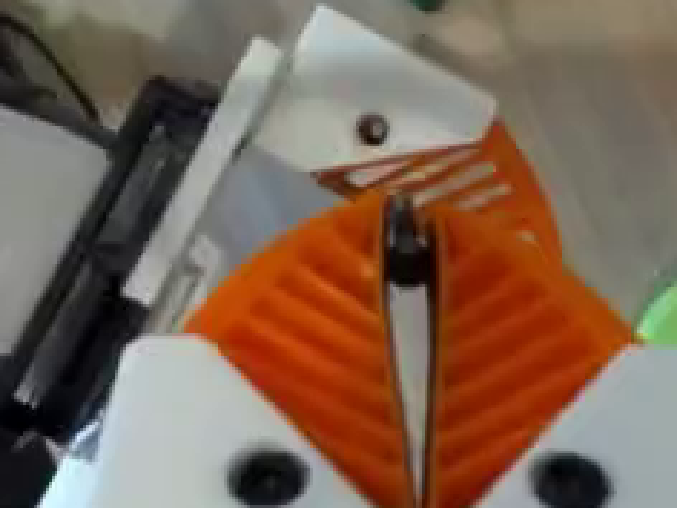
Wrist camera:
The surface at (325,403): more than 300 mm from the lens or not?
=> No.
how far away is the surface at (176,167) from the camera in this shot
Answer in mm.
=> 260
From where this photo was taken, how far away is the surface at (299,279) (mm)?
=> 153
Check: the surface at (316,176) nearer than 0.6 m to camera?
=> Yes.
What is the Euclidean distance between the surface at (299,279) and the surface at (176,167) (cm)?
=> 11.5
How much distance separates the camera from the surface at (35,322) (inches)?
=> 10.2
